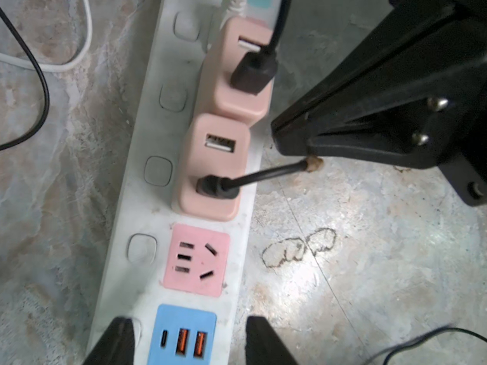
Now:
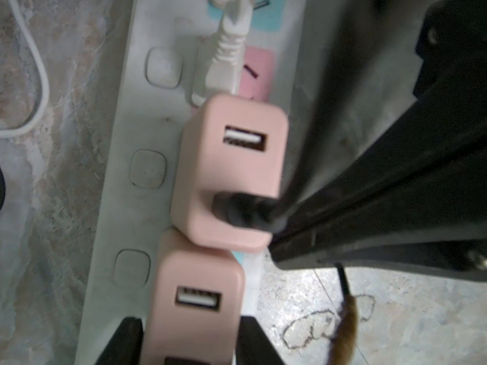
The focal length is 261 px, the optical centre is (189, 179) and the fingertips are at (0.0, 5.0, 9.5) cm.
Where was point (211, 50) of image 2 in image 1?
[224, 7]
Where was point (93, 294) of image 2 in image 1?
[127, 188]
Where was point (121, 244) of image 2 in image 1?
[151, 151]
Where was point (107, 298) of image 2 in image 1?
[138, 192]
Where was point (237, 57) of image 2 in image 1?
[244, 8]
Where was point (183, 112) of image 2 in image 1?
[200, 56]
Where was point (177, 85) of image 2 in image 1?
[196, 38]
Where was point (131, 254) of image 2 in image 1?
[158, 159]
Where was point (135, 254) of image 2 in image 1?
[161, 160]
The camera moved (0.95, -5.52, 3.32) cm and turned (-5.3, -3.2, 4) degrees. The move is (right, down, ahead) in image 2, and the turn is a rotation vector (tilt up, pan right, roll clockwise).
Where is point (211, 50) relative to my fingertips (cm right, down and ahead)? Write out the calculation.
Match in image 1: (224, 7)
Lens distortion: small, but non-square pixels can throw off triangulation
Estimated depth ≈ 10.5 cm
Right of the camera ≈ 0.9 cm
Down from the camera ≈ -4.9 cm
From the fingertips = (right, down, depth) - fingertips = (0.9, -4.9, 10.5) - (0.0, 5.0, 9.5) = (0.9, -9.9, 1.0) cm
Between the fingers? no
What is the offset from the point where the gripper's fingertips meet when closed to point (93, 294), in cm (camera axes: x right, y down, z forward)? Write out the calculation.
Match in image 1: (127, 188)
Lens distortion: small
With the camera's turn undone = (127, 188) rotated by (5.3, 3.2, -4) degrees = (142, 168)
Shift in y = 168 - 294 = -126 px
Pixels from centre = 168 - 179 = -11 px
Depth = (focal length · move down - pixels from centre · move ahead) / shift = (261 · (-5.52) - (-11) · 3.32) / (-126) = (-1440.72 - (-36.52)) / (-126) = -1404.2 / (-126) = 11.1 cm
Right of the camera ≈ -4.1 cm
Down from the camera ≈ 4.5 cm
From the fingertips = (right, down, depth) - fingertips = (-4.1, 4.5, 11.1) - (0.0, 5.0, 9.5) = (-4.1, -0.5, 1.6) cm
Between the fingers? no
